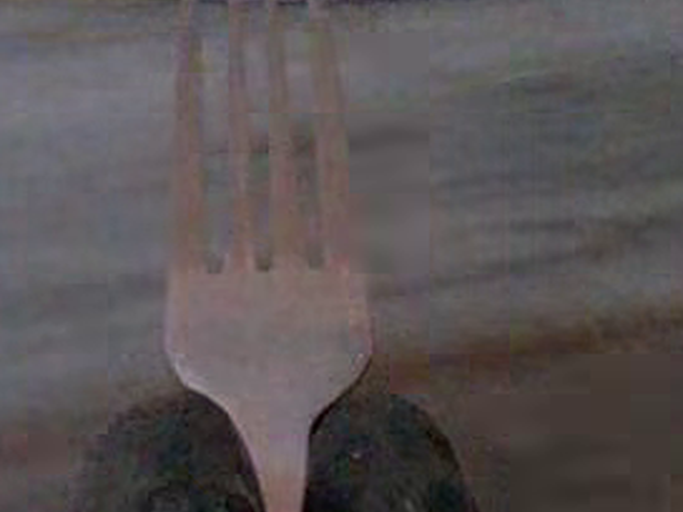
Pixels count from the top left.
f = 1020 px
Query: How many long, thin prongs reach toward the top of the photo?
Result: Four
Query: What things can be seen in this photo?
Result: A fork, a streaky grey-brown surface and dark rounded shapes at the bottom
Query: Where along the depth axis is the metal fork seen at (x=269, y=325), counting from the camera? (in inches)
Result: 4.5 in
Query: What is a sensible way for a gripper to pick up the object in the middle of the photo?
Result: Grip it by its narrow neck or handle and keep the pointed ends clear of anything they could scratch.
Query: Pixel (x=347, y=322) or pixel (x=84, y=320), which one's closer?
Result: pixel (x=347, y=322)
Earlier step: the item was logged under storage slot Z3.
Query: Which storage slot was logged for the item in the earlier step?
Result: Z3
